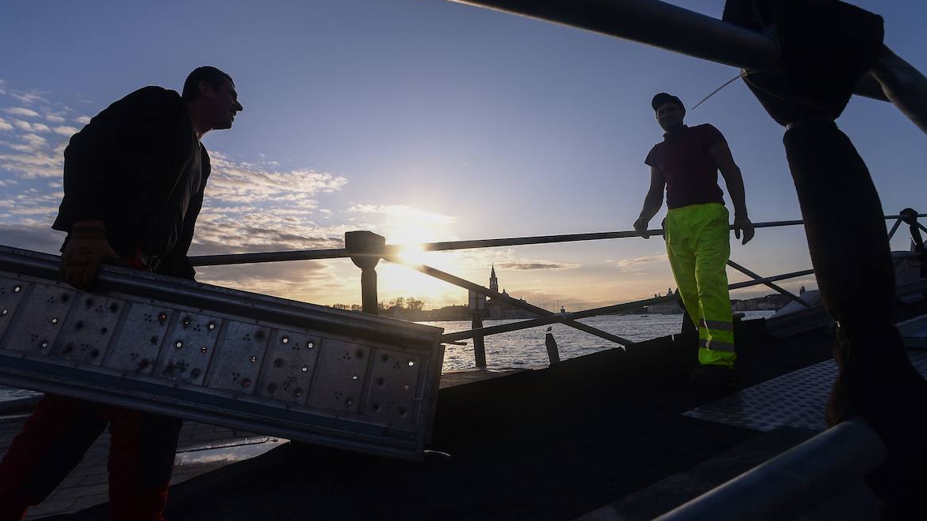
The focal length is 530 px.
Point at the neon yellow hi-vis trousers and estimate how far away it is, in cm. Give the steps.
Pixel: (704, 275)
Edge pixels: (691, 205), (719, 364)
Size in the image = √((719 - 691)² + (364 - 205)²) = 161 px
Real size ≈ 96.0 cm
Depth = focal length × real size / size in the image = 530 × 96.0 / 161 = 316.0 cm
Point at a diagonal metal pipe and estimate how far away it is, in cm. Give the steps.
Pixel: (768, 282)
Edge pixels: (728, 262), (810, 306)
Size in the image = √((810 - 728)² + (306 - 262)²) = 93 px
Real size ≈ 71.1 cm
Depth = focal length × real size / size in the image = 530 × 71.1 / 93 = 405.2 cm
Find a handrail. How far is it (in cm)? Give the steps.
Pixel: (599, 311)
Edge pixels: (442, 340), (813, 271)
Size in the image = √((813 - 442)² + (340 - 271)²) = 377 px
Real size ≈ 235.9 cm
Depth = focal length × real size / size in the image = 530 × 235.9 / 377 = 331.6 cm
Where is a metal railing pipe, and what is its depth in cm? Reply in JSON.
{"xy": [456, 245], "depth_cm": 313.7}
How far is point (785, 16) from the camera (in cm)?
110.8
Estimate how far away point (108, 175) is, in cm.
173.5
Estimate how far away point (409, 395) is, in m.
1.510
